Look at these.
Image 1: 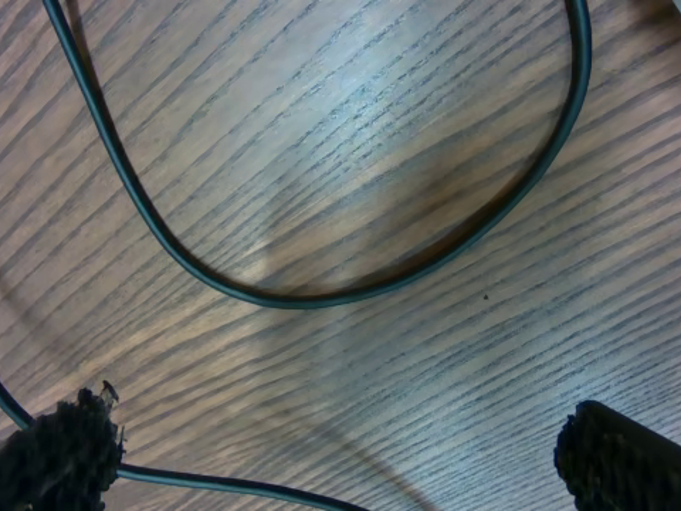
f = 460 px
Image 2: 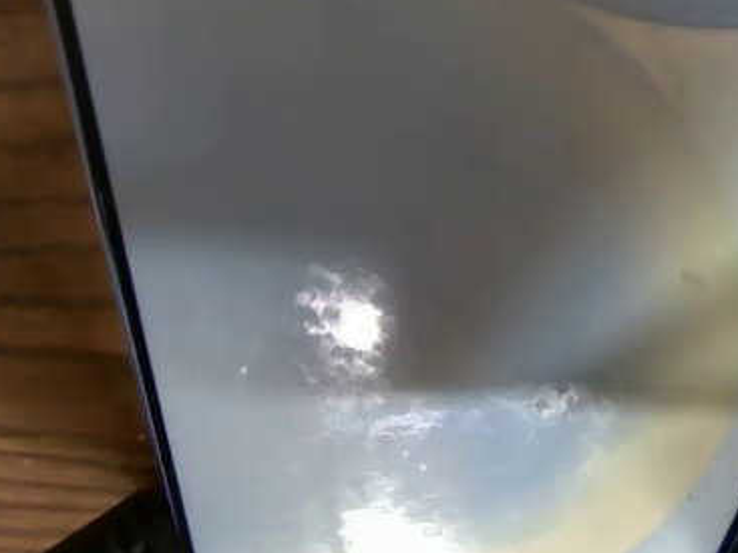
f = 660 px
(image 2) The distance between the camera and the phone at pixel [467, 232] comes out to 6.4 cm.
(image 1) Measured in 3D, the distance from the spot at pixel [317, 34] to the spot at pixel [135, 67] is 6.5 cm.
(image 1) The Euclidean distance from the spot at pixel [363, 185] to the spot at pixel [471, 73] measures 4.9 cm.
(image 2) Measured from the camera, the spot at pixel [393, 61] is 5.6 cm away.
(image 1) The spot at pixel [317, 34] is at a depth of 14.7 cm.
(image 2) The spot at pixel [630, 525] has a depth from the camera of 8.1 cm.
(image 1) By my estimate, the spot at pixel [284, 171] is 16.1 cm from the camera.
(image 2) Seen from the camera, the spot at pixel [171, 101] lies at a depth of 6.0 cm.
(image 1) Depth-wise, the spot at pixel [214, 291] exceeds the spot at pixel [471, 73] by 3.5 cm.
